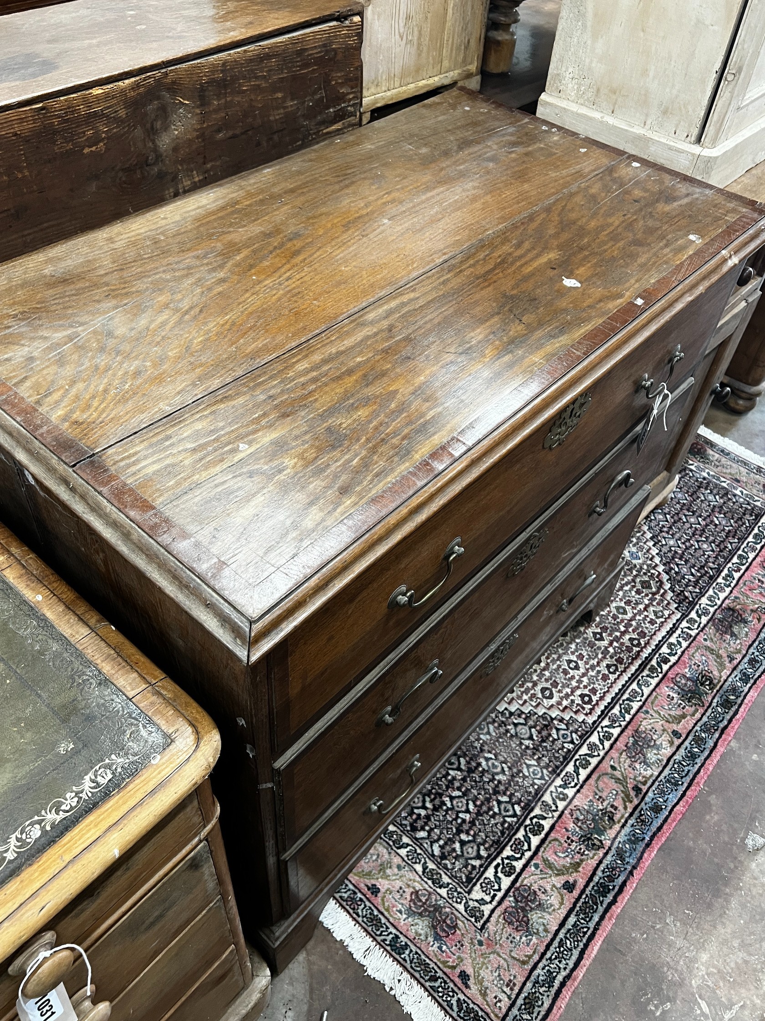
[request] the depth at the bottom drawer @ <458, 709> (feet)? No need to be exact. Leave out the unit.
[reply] 5
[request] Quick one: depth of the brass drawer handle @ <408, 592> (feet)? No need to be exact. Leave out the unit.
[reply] 3
